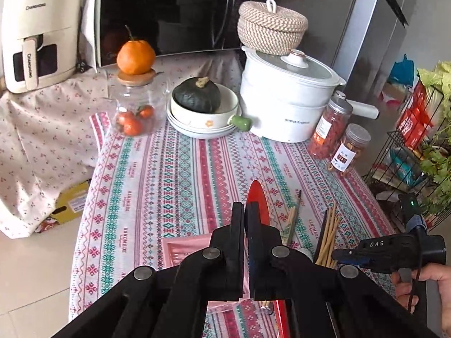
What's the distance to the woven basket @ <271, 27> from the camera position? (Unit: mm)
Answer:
About 426 mm.
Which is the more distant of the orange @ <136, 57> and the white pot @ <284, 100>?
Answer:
The white pot.
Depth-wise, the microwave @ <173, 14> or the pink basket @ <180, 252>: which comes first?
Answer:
The pink basket.
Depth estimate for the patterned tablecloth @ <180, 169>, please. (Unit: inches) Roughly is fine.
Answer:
About 16 in.
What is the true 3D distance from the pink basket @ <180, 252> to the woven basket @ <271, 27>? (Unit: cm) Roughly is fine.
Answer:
About 46 cm.
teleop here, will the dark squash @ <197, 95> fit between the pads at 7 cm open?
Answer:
No.
